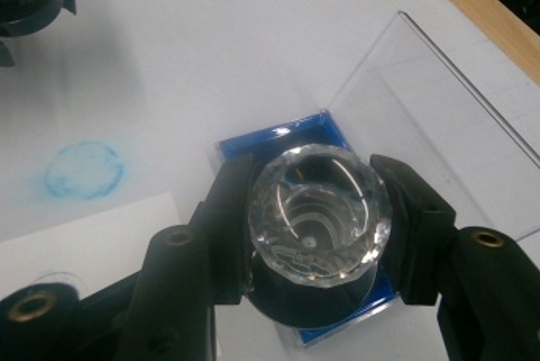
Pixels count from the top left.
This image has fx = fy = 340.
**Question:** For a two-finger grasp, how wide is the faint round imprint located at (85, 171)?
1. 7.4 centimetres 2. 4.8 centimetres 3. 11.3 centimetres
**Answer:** 2. 4.8 centimetres

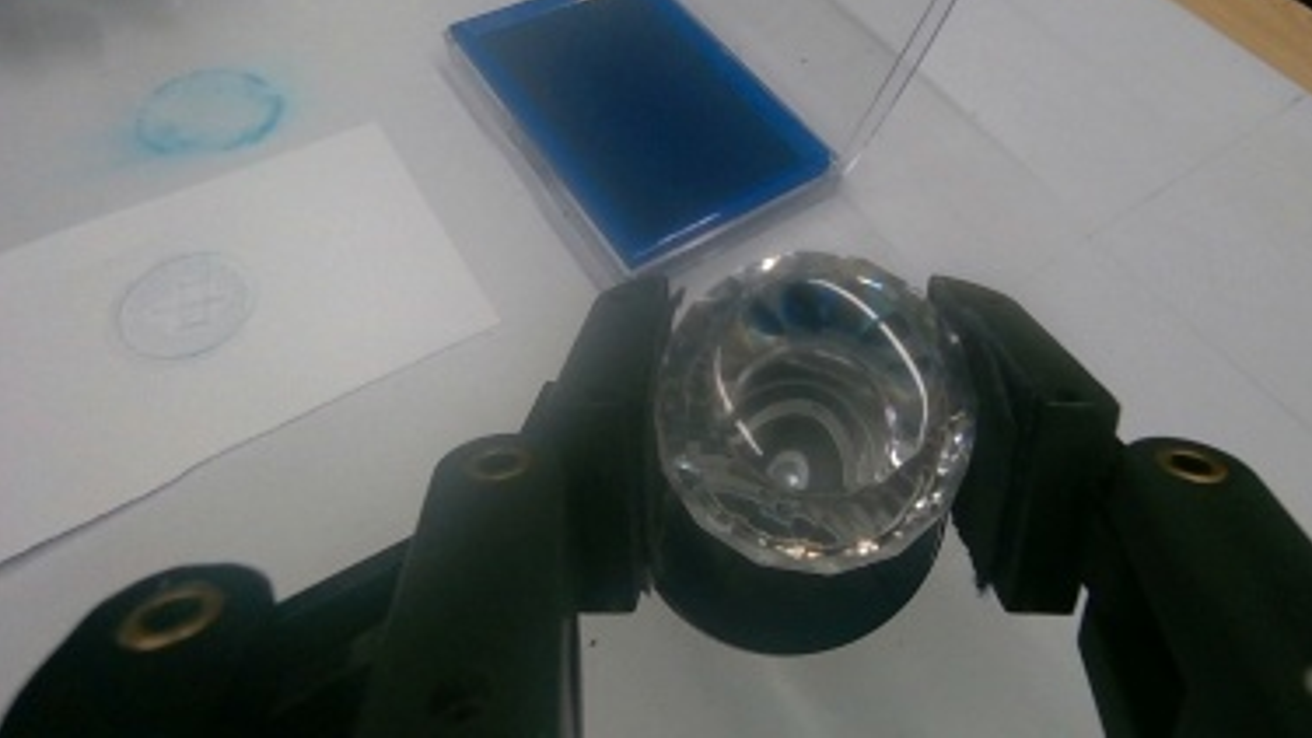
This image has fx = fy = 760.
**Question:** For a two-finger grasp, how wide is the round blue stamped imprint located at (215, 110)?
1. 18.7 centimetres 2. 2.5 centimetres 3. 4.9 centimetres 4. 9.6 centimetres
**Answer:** 3. 4.9 centimetres

